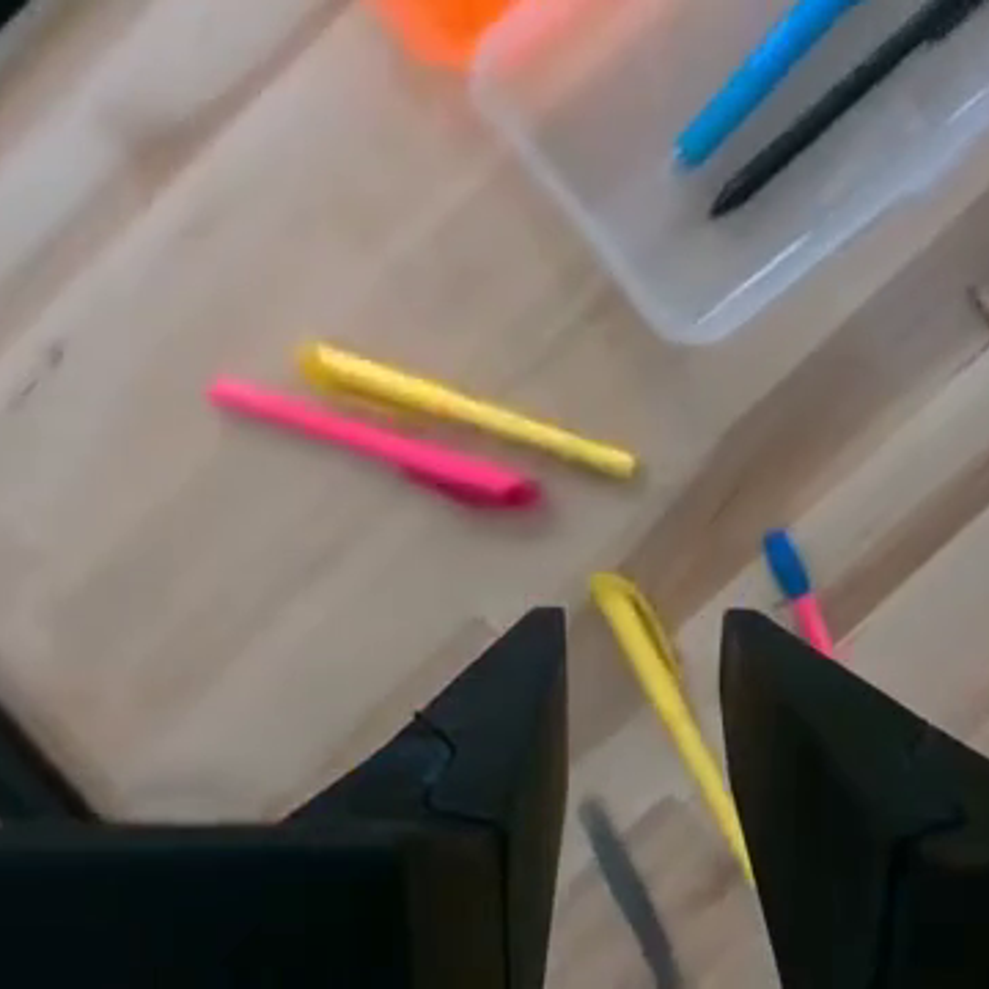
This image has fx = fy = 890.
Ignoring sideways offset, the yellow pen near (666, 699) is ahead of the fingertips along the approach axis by 8 inches.
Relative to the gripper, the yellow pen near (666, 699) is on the right.
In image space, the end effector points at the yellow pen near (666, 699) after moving down.
